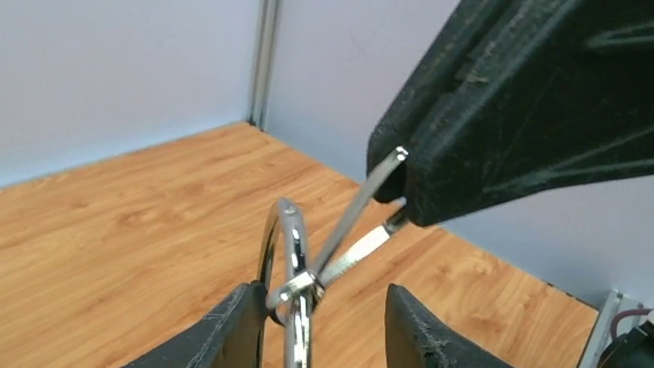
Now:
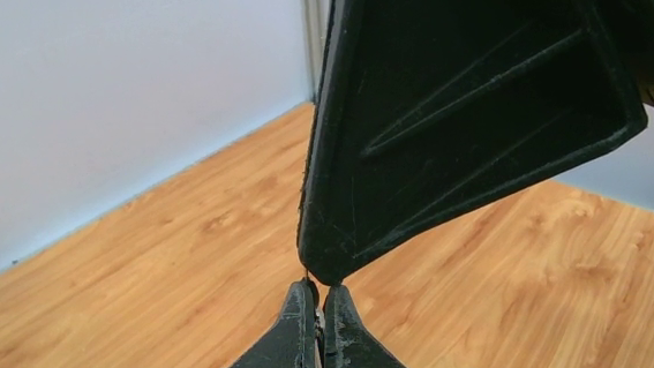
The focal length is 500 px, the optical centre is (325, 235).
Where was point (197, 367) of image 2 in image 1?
[92, 357]
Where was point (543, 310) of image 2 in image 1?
hidden
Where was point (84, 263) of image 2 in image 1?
out of view
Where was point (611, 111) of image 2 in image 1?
moved
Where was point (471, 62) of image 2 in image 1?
moved
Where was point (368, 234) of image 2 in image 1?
moved
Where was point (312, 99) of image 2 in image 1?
[248, 120]
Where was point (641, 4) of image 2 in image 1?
moved
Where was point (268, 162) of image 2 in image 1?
[197, 168]
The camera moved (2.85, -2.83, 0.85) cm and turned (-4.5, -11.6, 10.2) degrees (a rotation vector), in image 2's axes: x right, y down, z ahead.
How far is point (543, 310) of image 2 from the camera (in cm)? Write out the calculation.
Match in image 1: hidden, so can't triangulate
Estimated depth ≈ 53.6 cm
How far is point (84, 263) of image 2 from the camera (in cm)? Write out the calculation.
Match in image 1: out of view, so can't triangulate
Estimated depth ≈ 64.6 cm
